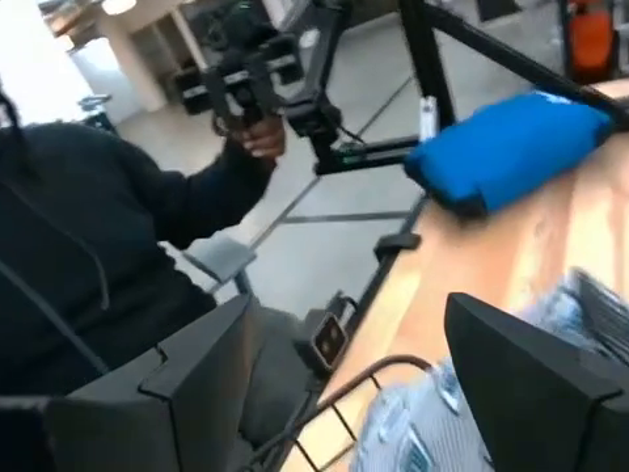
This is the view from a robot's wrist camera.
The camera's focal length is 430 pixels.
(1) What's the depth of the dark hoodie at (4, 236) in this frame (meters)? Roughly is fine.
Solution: 0.49m
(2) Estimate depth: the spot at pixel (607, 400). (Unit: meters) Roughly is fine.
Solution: 0.06m
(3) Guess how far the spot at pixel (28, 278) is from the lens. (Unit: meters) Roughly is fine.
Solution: 0.49m
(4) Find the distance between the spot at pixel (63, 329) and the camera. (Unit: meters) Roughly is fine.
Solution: 0.50m
